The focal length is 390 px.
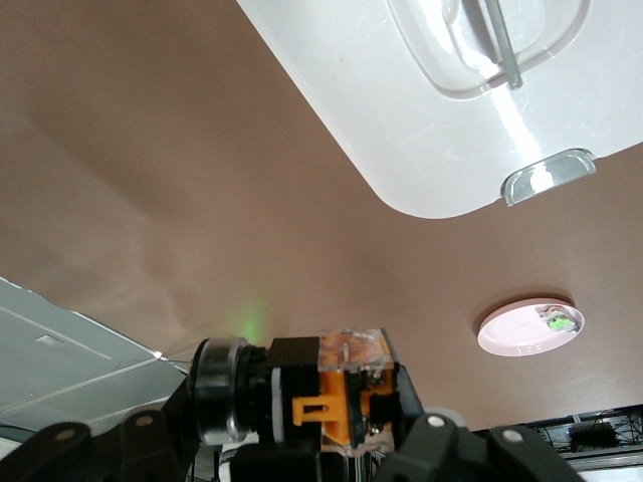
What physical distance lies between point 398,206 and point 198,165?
0.270 metres

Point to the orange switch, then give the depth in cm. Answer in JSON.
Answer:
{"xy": [347, 387], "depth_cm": 12.1}

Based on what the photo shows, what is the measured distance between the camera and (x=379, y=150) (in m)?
0.277

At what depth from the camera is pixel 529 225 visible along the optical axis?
1.732ft

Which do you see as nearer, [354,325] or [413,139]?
[413,139]

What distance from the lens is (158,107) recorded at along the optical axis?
419mm

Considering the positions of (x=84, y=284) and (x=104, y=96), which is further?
(x=84, y=284)

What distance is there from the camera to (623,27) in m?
0.218

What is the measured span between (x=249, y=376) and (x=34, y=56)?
43.1 centimetres

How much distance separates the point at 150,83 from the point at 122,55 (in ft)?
0.111

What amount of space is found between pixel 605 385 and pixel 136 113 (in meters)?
1.097

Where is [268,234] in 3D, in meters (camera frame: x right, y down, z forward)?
(-0.079, -0.015, 0.553)

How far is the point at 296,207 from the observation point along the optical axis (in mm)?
515

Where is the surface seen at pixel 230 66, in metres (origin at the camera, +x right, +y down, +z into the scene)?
(-0.094, -0.178, 0.385)

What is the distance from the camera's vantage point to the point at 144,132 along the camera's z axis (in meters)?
0.441

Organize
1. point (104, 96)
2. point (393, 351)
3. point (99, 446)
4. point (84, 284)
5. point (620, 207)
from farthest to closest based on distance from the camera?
1. point (84, 284)
2. point (620, 207)
3. point (104, 96)
4. point (393, 351)
5. point (99, 446)

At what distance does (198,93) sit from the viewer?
40.7cm

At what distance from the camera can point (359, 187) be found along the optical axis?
0.488m
